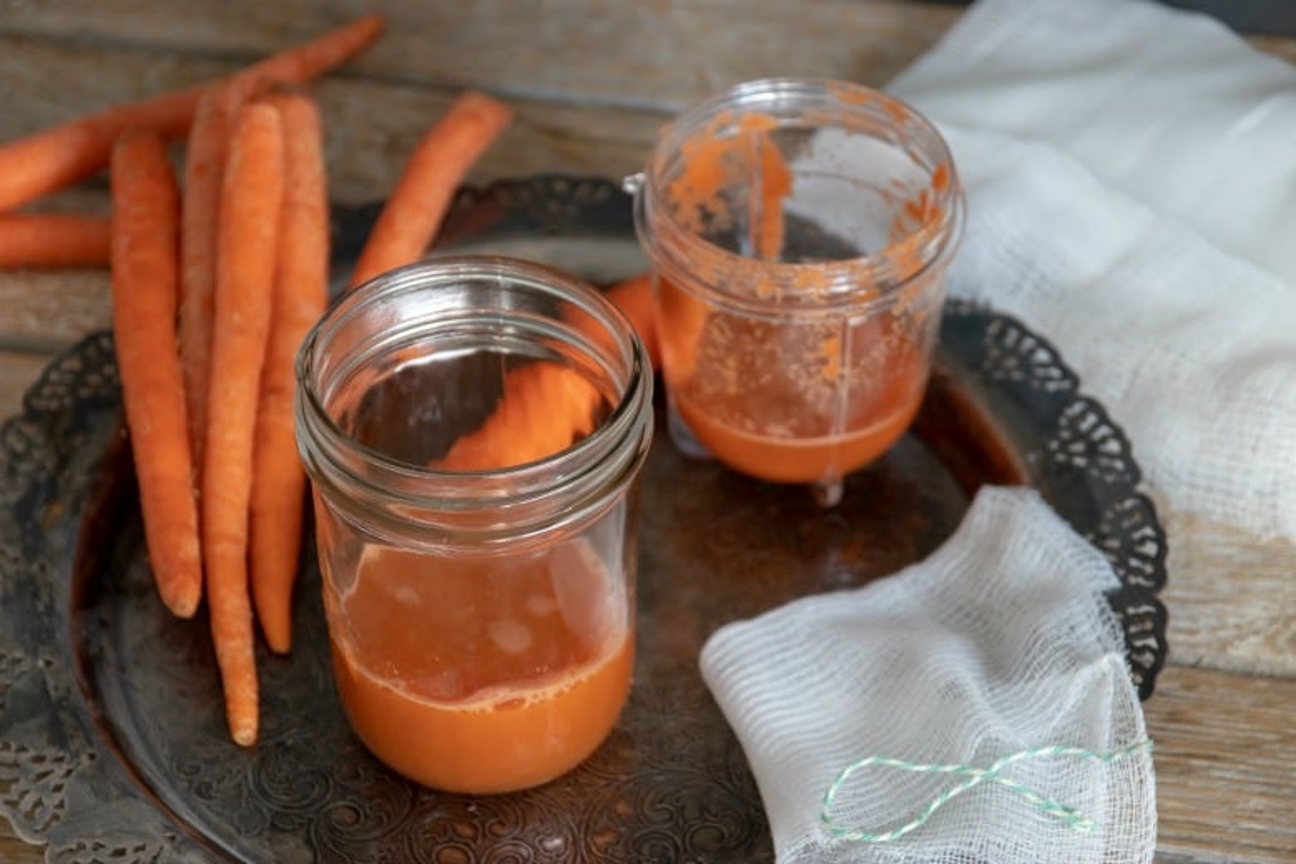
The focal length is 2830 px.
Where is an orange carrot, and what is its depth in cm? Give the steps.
Location: (240, 397)
Edges: (230, 731), (250, 103)
Apparent size = √((250 - 230)² + (731 - 103)²) = 628 px
Real size ≈ 17.3 cm
Distance from the camera = focal length × real size / apparent size = 2830 × 17.3 / 628 = 78.0 cm
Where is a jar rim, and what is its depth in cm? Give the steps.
Location: (476, 484)
Edges: (299, 414), (648, 391)
Apparent size = √((648 - 299)² + (414 - 391)²) = 350 px
Real size ≈ 8.2 cm
Distance from the camera = focal length × real size / apparent size = 2830 × 8.2 / 350 = 66.3 cm
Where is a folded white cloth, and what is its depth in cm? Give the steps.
Location: (947, 703)
Edges: (728, 716), (1134, 690)
Apparent size = √((1134 - 728)² + (716 - 690)²) = 407 px
Real size ≈ 10.4 cm
Distance from the camera = focal length × real size / apparent size = 2830 × 10.4 / 407 = 72.3 cm
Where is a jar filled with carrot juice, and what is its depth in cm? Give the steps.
Location: (477, 515)
Edges: (467, 256), (487, 790)
Apparent size = √((487 - 467)² + (790 - 256)²) = 534 px
Real size ≈ 13.1 cm
Distance from the camera = focal length × real size / apparent size = 2830 × 13.1 / 534 = 69.4 cm
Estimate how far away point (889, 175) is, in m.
0.815
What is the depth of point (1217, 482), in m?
0.814
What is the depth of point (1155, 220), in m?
0.878
